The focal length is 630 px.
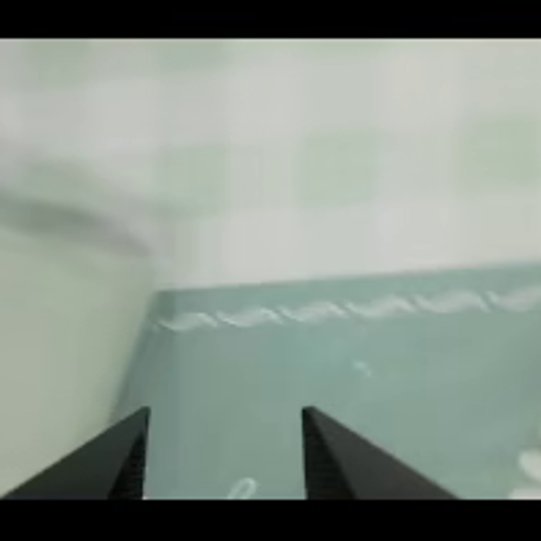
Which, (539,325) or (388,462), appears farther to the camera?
(539,325)

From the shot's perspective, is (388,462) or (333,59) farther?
(333,59)

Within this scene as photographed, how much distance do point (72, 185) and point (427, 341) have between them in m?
0.22

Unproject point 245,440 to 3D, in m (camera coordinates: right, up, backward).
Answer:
(-0.014, -0.099, -0.361)

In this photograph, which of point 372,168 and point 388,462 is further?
point 372,168

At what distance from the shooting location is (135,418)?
0.576 feet

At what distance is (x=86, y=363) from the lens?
371 millimetres

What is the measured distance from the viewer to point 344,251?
1.151 feet

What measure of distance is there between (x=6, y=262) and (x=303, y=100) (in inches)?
7.80

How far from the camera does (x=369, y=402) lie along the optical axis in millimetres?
352

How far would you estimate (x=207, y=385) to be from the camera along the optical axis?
36.3 cm

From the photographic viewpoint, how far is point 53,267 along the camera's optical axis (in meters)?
0.37

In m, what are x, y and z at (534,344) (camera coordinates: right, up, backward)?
(0.137, -0.039, -0.340)

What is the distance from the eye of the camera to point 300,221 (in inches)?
13.90

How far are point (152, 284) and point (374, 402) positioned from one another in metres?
0.14

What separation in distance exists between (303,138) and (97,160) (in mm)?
119

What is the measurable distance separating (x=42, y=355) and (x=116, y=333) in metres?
0.05

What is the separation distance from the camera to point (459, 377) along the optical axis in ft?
1.13

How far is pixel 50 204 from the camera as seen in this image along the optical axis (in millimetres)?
367

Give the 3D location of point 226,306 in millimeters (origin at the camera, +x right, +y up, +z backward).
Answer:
(-25, -21, -360)

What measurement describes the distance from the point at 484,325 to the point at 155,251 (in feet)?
0.61
